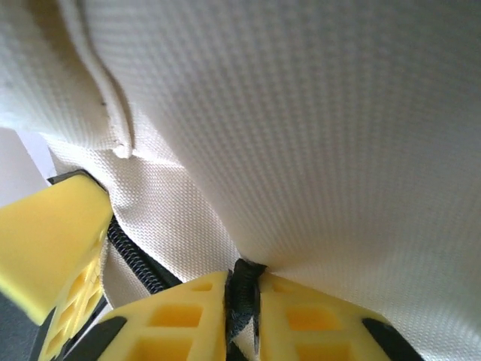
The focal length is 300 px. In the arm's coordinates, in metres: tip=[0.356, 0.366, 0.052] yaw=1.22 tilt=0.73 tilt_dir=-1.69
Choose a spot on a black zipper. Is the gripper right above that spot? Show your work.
Black zipper: pixel (139, 263)
Going straight down, the gripper lands at: (243, 286)
Gap right in the picture ≈ -0.028 m
Gap up in the picture ≈ 0.006 m
Picture right, in the arm's axes = (cos(yaw), sin(yaw)) = (cos(1.22), sin(1.22)) = (0.344, 0.939)
Picture up, in the arm's axes = (-sin(yaw), cos(yaw)) = (-0.939, 0.344)
Move = gap right × picture right + gap up × picture up = -0.028 × (0.344, 0.939) + 0.006 × (-0.939, 0.344) = (-0.015, -0.024) m
Target = tip + move = (0.356, 0.366) + (-0.015, -0.024) = (0.341, 0.342) m
Length of the move = √((-0.015)² + (-0.024)²) = 0.028 m
Lined up (within 0.02 m)? 0.028 ≥ 0.02, so no
